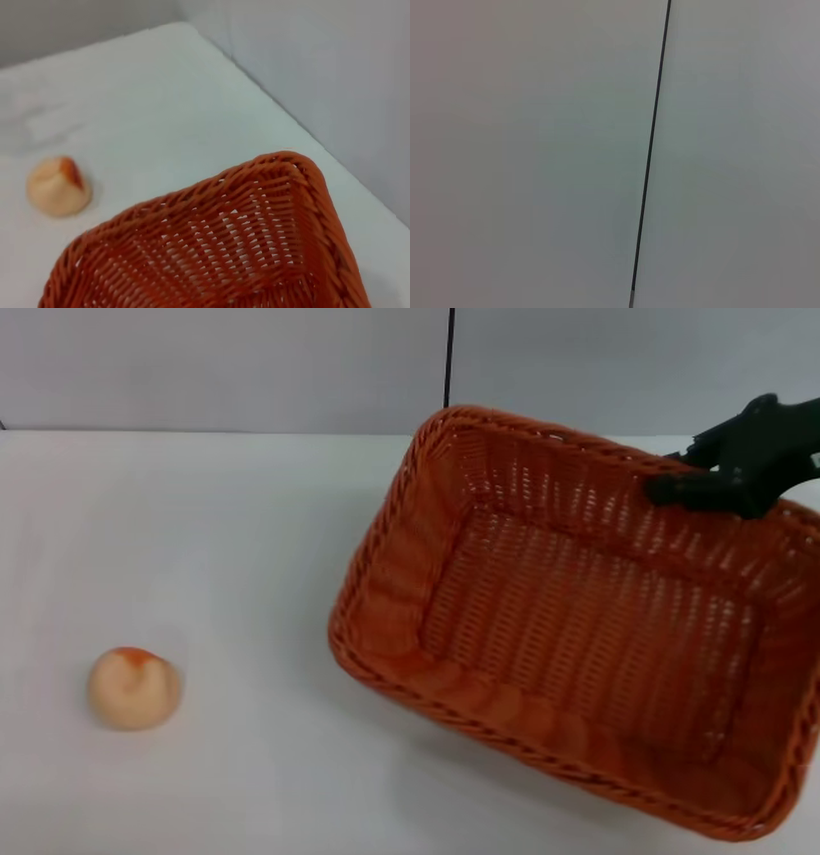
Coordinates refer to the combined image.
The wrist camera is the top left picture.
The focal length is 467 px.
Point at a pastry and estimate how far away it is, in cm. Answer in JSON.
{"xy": [56, 186], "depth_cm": 42.7}
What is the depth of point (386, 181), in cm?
41.2
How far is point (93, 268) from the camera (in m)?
0.312
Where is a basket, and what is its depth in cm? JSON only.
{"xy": [217, 294], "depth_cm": 36.0}
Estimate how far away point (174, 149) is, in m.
0.521
